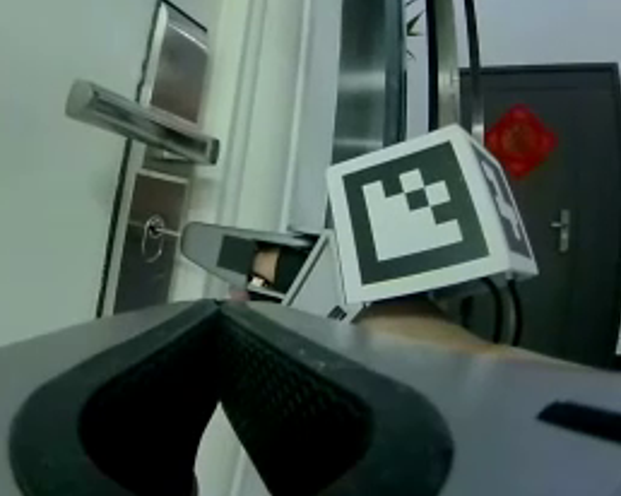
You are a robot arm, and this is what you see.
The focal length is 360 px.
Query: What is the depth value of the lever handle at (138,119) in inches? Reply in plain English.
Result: Somewhere near 7.1 in.
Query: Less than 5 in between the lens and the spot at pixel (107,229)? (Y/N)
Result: N
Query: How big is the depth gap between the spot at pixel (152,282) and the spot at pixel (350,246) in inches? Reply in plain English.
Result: Looks like 5.4 in.
